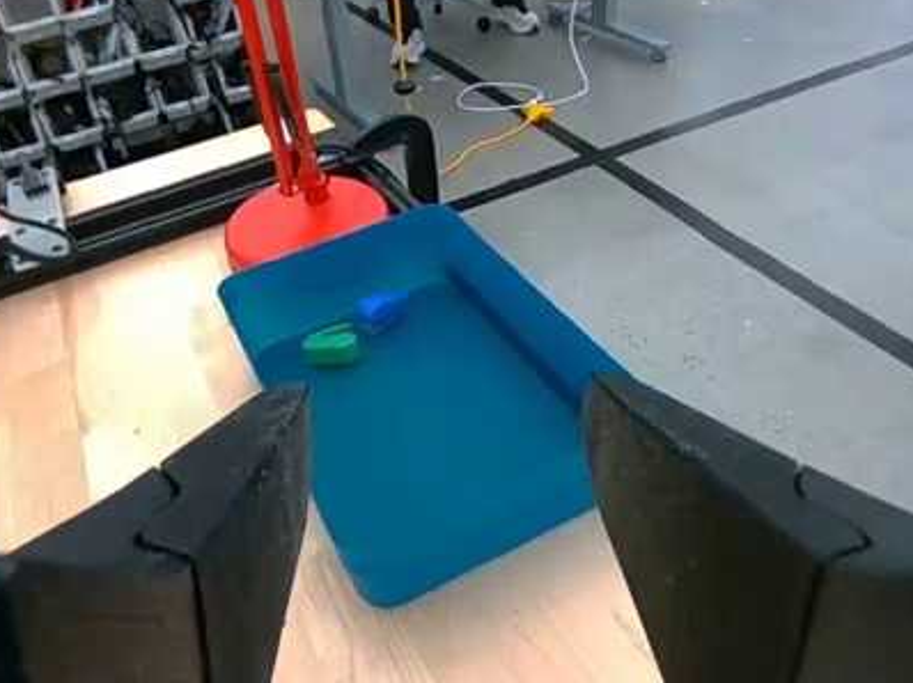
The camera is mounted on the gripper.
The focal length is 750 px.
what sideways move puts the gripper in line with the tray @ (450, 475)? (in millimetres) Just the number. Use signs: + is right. 36
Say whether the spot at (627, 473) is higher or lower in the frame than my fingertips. lower
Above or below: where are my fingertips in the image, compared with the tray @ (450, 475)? above
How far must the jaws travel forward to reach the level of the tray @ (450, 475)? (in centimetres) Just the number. 28.5
